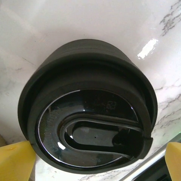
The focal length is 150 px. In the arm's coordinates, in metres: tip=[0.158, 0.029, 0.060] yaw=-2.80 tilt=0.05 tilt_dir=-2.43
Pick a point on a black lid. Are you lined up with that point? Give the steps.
Black lid: pixel (88, 124)
Where the gripper would land: (100, 148)
Gap right in the picture ≈ -0.007 m
Gap up in the picture ≈ 0.020 m
Picture right, in the arm's axes = (cos(yaw), sin(yaw)) = (cos(-2.80), sin(-2.80)) = (-0.942, -0.335)
Picture up, in the arm's axes = (-sin(yaw), cos(yaw)) = (0.335, -0.942)
Move = gap right × picture right + gap up × picture up = -0.007 × (-0.942, -0.335) + 0.020 × (0.335, -0.942) = (0.013, -0.016) m
New position = tip + move = (0.158, 0.029) + (0.013, -0.016) = (0.171, 0.013) m
Distance to move = √(0.013² + (-0.016)²) = 0.021 m
Lined up (within 0.02 m)? 0.021 ≥ 0.02, so no
